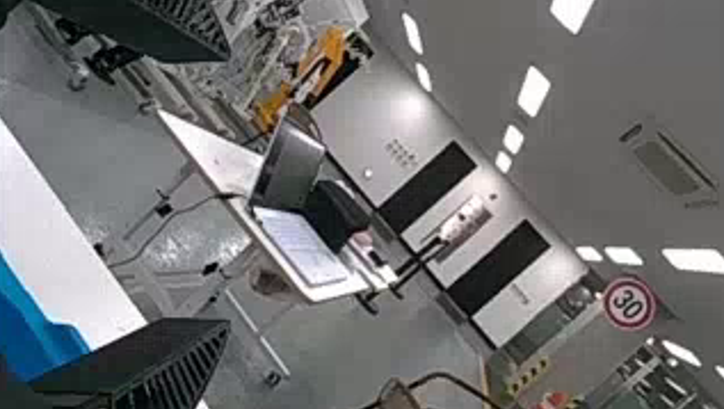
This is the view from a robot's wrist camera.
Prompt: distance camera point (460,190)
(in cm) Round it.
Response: 935 centimeters

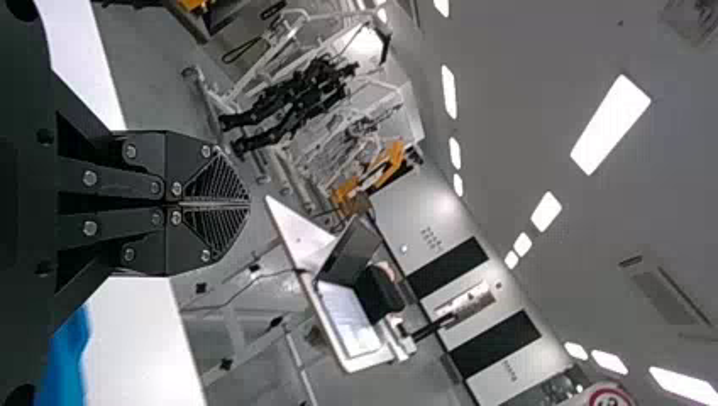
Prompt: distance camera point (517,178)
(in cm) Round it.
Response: 530 centimeters

